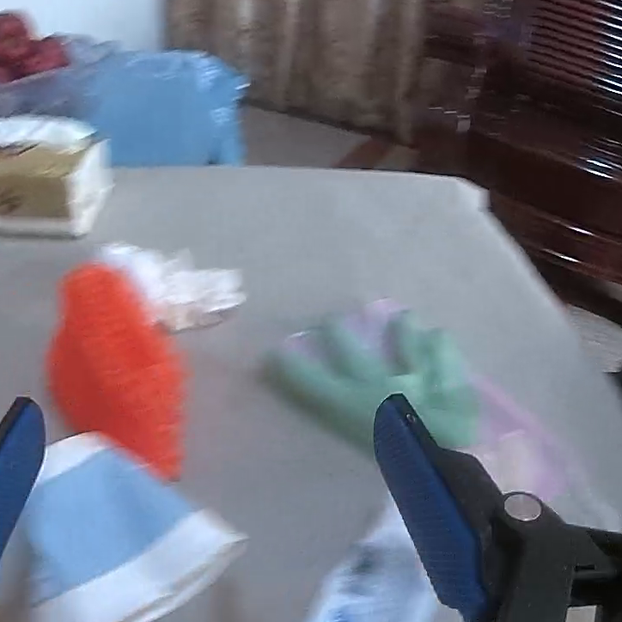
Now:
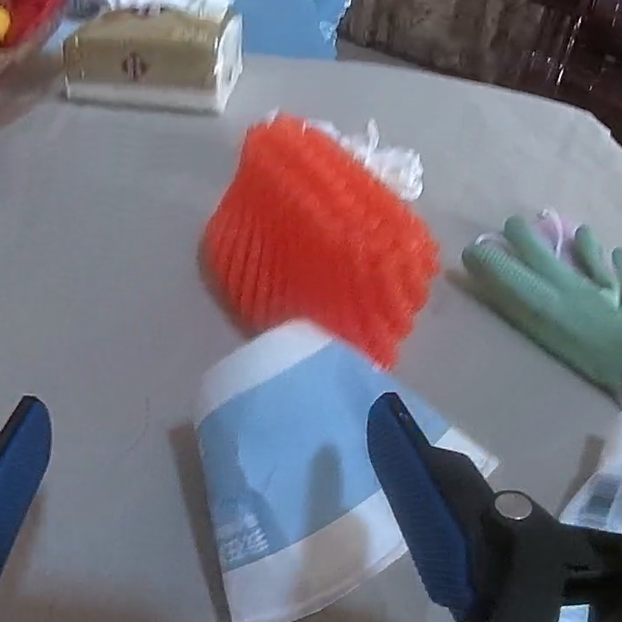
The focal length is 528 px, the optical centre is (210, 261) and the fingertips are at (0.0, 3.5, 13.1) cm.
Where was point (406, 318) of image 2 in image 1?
[166, 428]
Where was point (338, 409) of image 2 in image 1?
[106, 499]
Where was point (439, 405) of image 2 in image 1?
[195, 496]
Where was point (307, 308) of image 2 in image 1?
[97, 421]
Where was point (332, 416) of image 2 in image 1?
[101, 504]
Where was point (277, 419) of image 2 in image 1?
[61, 505]
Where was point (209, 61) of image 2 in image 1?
[68, 193]
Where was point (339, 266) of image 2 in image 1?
[105, 393]
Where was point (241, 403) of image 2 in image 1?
[40, 491]
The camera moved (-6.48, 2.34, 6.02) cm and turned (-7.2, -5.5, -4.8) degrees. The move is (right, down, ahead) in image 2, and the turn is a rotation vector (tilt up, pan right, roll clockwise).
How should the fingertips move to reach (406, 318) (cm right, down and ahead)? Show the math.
Same point in image 1: (166, 428)
Lens distortion: small
Without the rotation = (166, 428) rotated by (7.2, 5.5, 4.8) degrees = (207, 355)
Shift in x = 207 − 406 = -199 px
Pixels from centre = 207 − 210 = -3 px
Depth = (focal length × move right − pixels from centre × move ahead) ÷ shift = (528 × (-6.48) − (-3) × 6.02) ÷ (-199) = (-3421.44 − (-18.06)) ÷ (-199) = -3403.38 ÷ (-199) = 17.1 cm
Right of the camera ≈ 6.7 cm
Down from the camera ≈ 2.0 cm
From the fingertips = (right, down, depth) − fingertips = (6.7, 2.0, 17.1) − (0.0, 3.5, 13.1) = (6.7, -1.5, 4.0) cm
Between the fingers? no
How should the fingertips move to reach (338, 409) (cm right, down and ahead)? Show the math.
Same point in image 1: (106, 499)
Lens distortion: too large to triangulate
Estimated depth ≈ 14.2 cm
Right of the camera ≈ 3.6 cm
Down from the camera ≈ 4.2 cm
From the fingertips = (right, down, depth) − fingertips = (3.6, 4.2, 14.2) − (0.0, 3.5, 13.1) = (3.6, 0.7, 1.1) cm
Between the fingers? maybe
